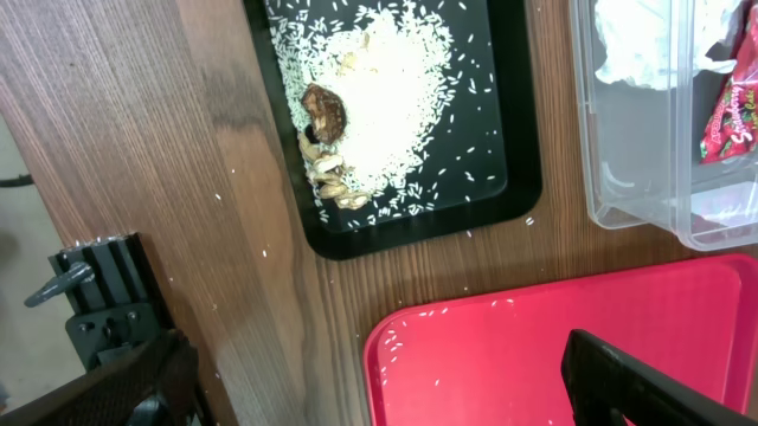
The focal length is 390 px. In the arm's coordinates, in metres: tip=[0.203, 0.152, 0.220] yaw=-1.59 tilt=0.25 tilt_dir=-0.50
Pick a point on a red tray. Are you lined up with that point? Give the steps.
Red tray: pixel (462, 355)
Where the gripper would land: (345, 189)
Offset right in the picture: about 0.114 m
Offset up in the picture: about -0.168 m
Picture right, in the arm's axes = (cos(yaw), sin(yaw)) = (cos(-1.59), sin(-1.59)) = (-0.019, -1.000)
Picture up, in the arm's axes = (-sin(yaw), cos(yaw)) = (1.000, -0.019)
Move = offset right * picture right + offset up * picture up = 0.114 * (-0.019, -1.000) + (-0.168) * (1.000, -0.019) = (-0.170, -0.111) m
Target = tip + move = (0.203, 0.152) + (-0.170, -0.111) = (0.033, 0.041) m
Length of the move = sqrt((-0.170)^2 + (-0.111)^2) = 0.203 m
Lined up (within 0.02 m)? 0.203 >= 0.02, so no
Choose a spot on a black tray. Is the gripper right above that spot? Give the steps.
Black tray: pixel (503, 199)
Where the gripper would land: (345, 189)
Offset right in the picture: about 0.139 m
Offset up in the picture: about -0.009 m
Picture right, in the arm's axes = (cos(yaw), sin(yaw)) = (cos(-1.59), sin(-1.59)) = (-0.019, -1.000)
Picture up, in the arm's axes = (-sin(yaw), cos(yaw)) = (1.000, -0.019)
Move = offset right * picture right + offset up * picture up = 0.139 * (-0.019, -1.000) + (-0.009) * (1.000, -0.019) = (-0.012, -0.139) m
Target = tip + move = (0.203, 0.152) + (-0.012, -0.139) = (0.191, 0.013) m
Length of the move = sqrt((-0.012)^2 + (-0.139)^2) = 0.140 m
Lined up (within 0.02 m)? 0.140 >= 0.02, so no
